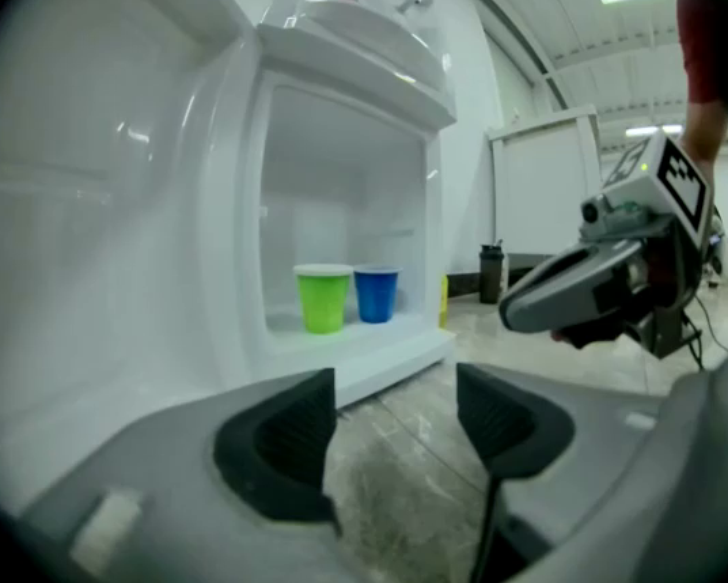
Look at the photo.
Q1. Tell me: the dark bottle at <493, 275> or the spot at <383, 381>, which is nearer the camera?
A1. The spot at <383, 381>

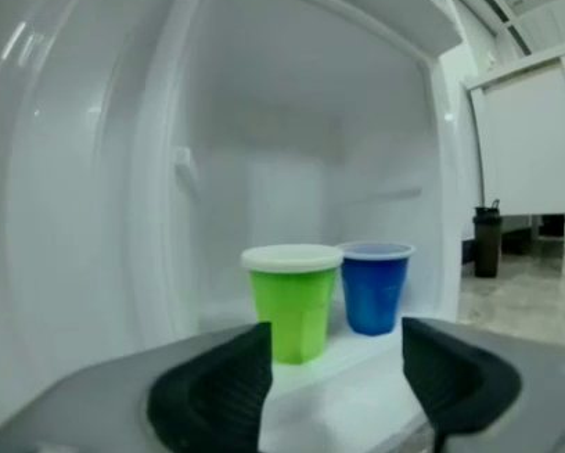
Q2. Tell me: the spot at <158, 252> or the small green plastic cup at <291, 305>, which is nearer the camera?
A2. The spot at <158, 252>

